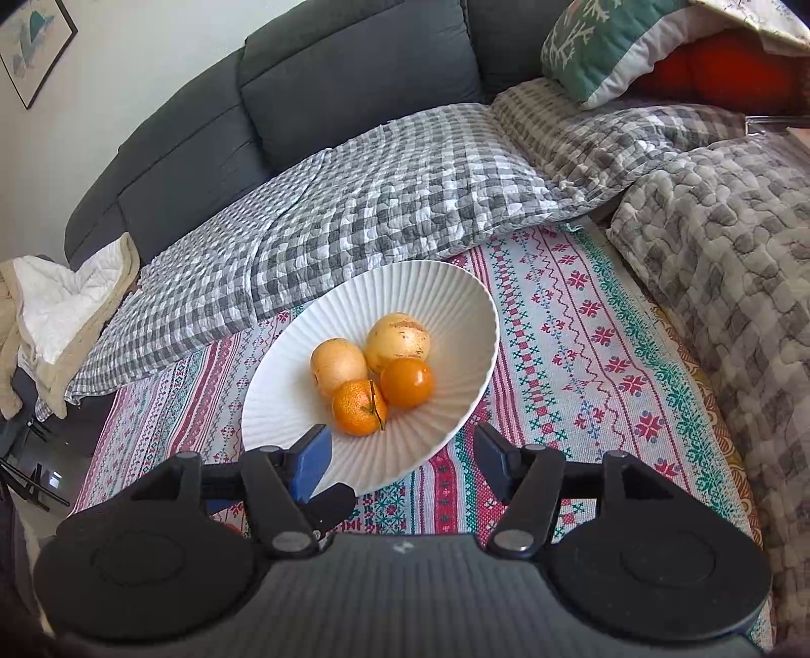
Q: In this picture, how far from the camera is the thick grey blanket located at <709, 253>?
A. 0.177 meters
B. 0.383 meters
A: A
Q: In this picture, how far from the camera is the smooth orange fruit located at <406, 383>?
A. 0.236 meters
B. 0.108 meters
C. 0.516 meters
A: A
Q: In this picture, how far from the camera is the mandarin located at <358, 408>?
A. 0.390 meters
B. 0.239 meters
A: B
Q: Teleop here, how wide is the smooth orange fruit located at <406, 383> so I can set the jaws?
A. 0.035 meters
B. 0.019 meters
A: A
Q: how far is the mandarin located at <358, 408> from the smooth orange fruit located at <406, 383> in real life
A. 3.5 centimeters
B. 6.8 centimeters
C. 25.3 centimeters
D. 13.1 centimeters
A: A
